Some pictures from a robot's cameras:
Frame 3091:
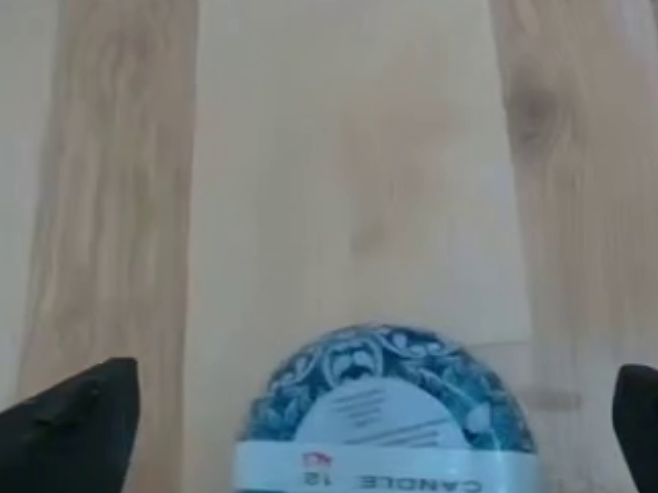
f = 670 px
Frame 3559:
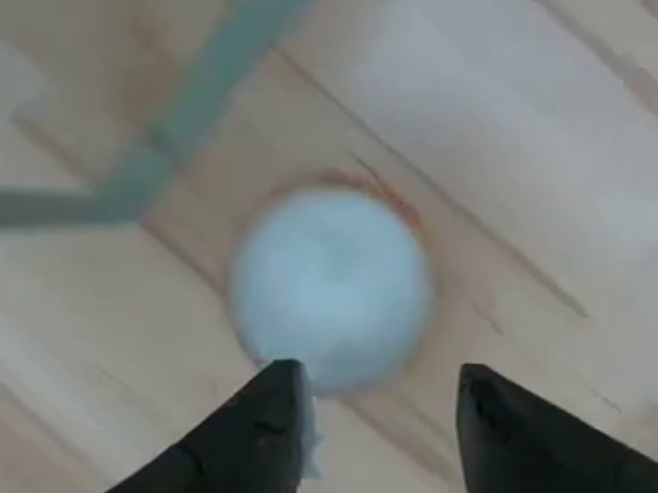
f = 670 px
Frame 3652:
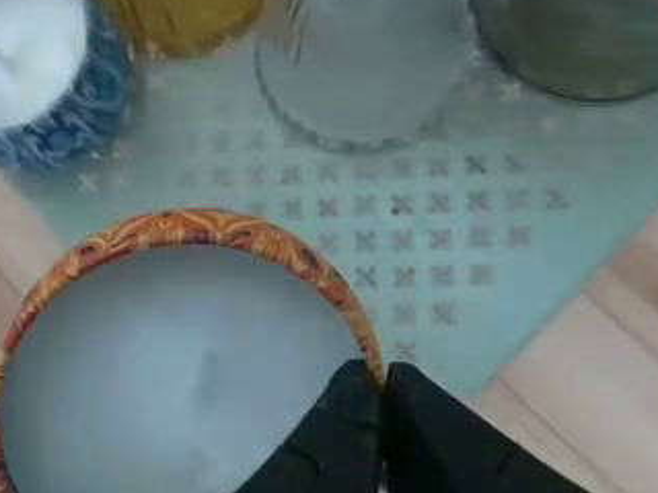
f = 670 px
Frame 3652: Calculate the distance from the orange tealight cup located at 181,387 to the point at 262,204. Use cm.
Around 10.6 centimeters, point to point.

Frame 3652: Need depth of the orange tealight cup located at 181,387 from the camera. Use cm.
The orange tealight cup located at 181,387 sits about 11.1 centimeters away.

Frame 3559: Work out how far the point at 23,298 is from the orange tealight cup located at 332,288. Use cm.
Approximately 11.6 centimeters.

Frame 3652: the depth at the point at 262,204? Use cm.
Roughly 21.0 centimeters from the viewpoint.

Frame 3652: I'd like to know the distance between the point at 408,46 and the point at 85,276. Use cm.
Roughly 13.0 centimeters in a straight line.

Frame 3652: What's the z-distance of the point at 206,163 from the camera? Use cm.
21.5 centimeters or so.

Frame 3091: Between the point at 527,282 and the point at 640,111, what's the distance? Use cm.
The distance is about 5.7 centimeters.

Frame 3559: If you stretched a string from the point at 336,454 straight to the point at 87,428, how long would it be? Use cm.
approx 8.7 centimeters

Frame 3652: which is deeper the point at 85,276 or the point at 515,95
The point at 515,95 is deeper.

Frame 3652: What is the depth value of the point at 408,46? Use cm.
Close to 20.2 centimeters.

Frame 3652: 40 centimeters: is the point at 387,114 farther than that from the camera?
No

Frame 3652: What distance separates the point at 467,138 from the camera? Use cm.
I'd say 20.6 centimeters.

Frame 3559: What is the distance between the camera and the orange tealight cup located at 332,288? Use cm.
Estimated at 18.2 centimeters.

